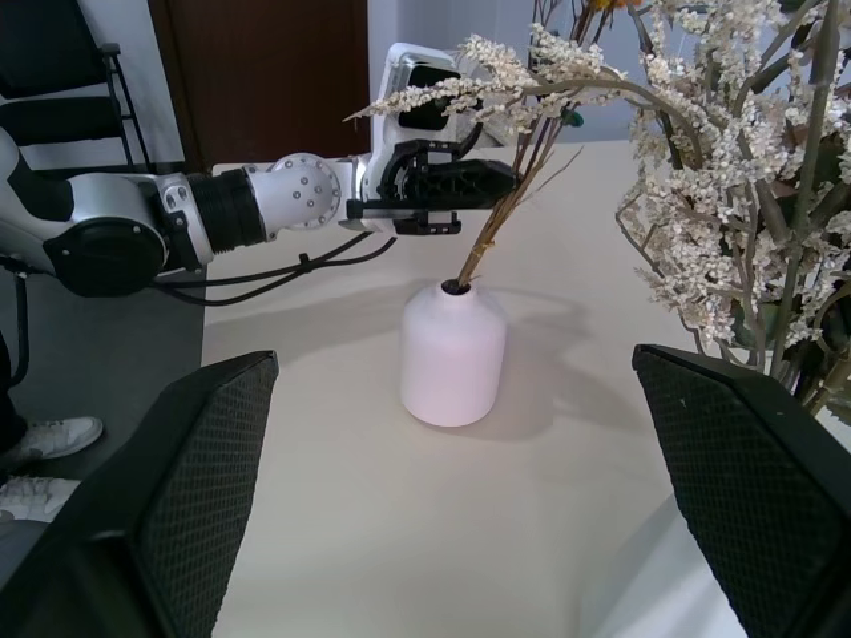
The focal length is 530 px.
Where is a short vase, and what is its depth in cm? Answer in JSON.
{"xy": [451, 351], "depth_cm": 34.6}
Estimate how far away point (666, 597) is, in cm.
20.7
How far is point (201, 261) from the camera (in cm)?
37.5
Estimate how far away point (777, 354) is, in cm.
15.8
